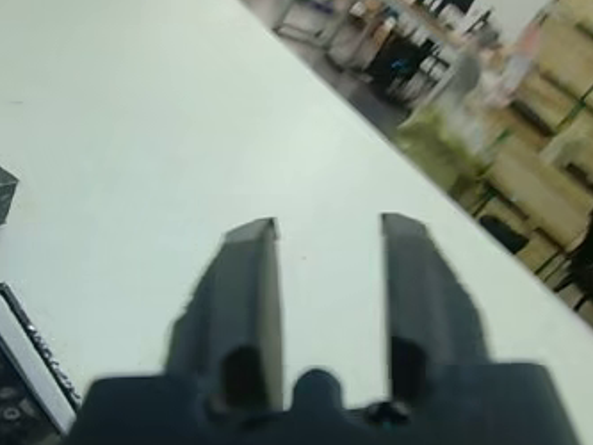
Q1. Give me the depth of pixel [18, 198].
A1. 0.27 metres

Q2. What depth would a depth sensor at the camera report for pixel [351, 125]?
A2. 0.72 metres

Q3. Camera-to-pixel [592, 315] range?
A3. 2.22 metres

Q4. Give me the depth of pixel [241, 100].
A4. 0.56 metres

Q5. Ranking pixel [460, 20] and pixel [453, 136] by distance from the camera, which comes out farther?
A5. pixel [460, 20]

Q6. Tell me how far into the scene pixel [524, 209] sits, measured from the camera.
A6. 2.61 metres

